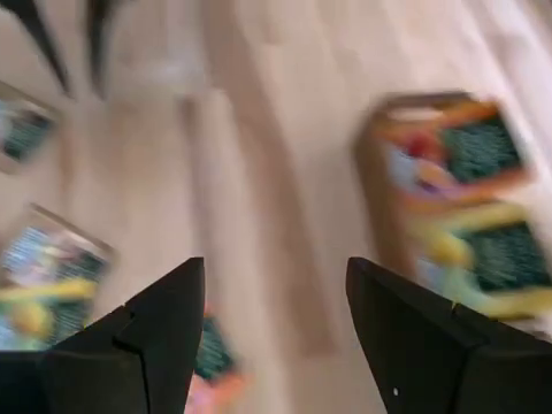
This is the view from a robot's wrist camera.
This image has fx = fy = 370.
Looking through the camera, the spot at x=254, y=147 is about 12.2in away.
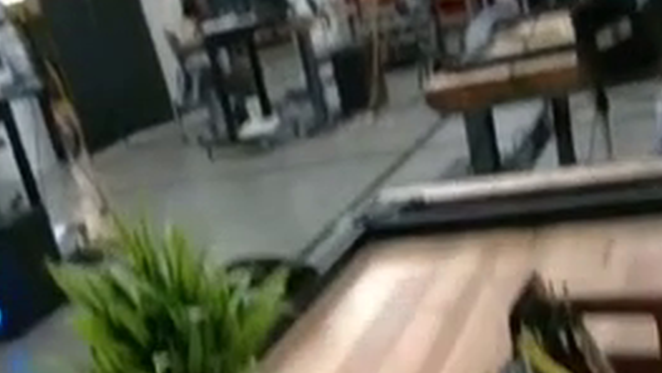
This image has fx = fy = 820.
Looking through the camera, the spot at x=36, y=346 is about 130.3in away.
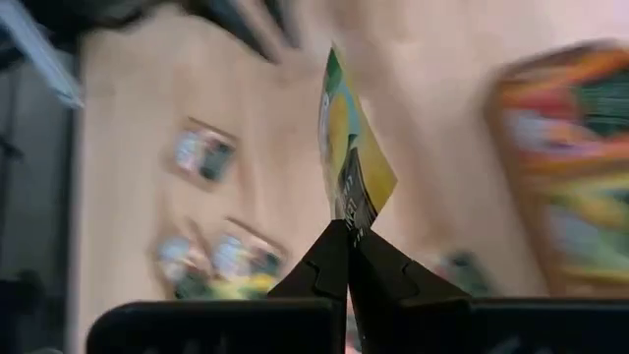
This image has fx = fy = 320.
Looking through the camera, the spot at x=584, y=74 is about 8.4in away.
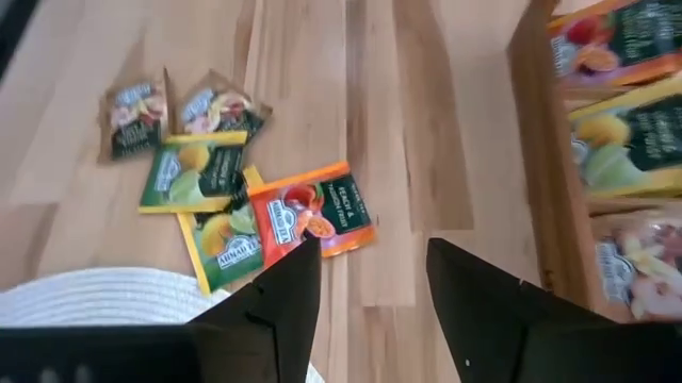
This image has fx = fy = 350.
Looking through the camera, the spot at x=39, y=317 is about 8.9in away.
